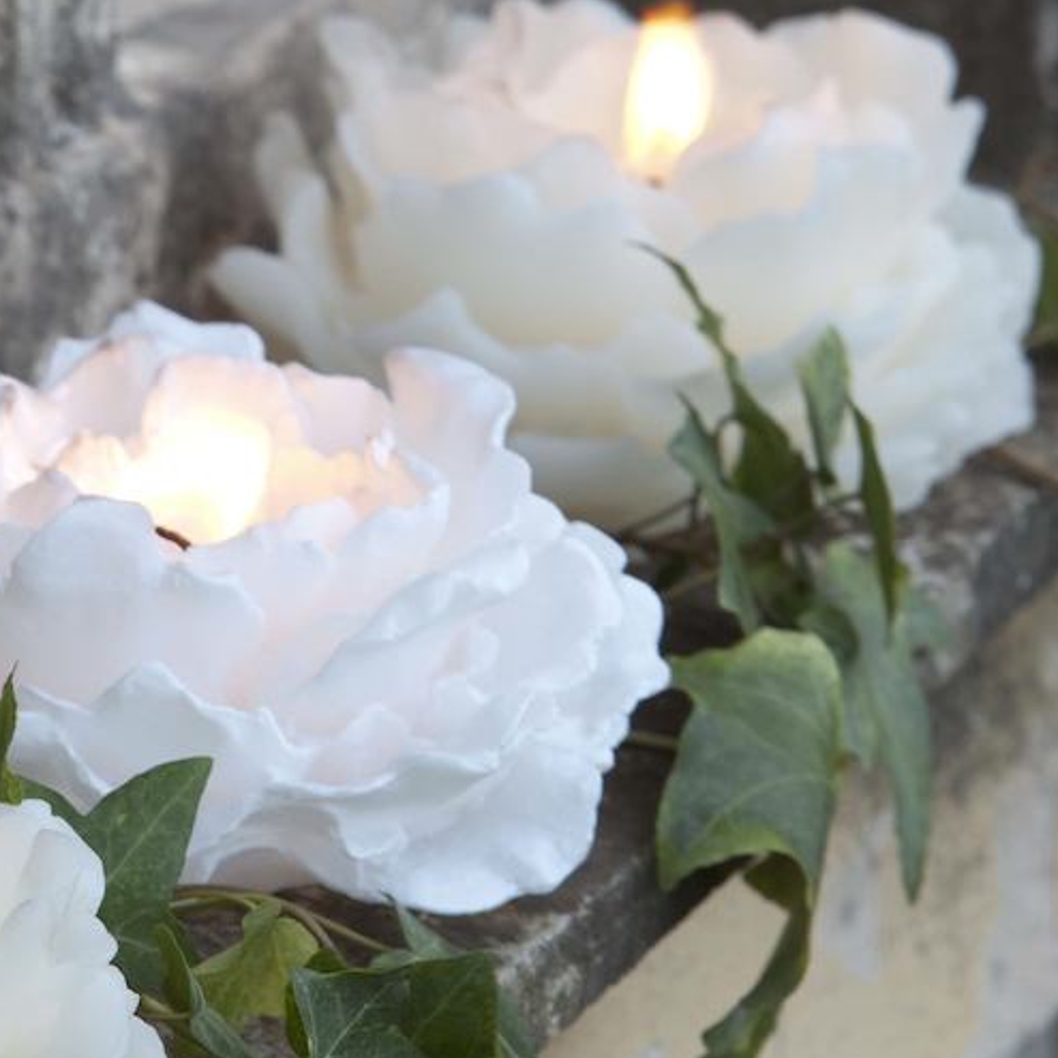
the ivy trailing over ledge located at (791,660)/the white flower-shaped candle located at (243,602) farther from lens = ivy trailing over ledge
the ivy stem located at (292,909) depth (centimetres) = 47.9
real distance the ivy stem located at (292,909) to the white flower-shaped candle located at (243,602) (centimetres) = 5.1
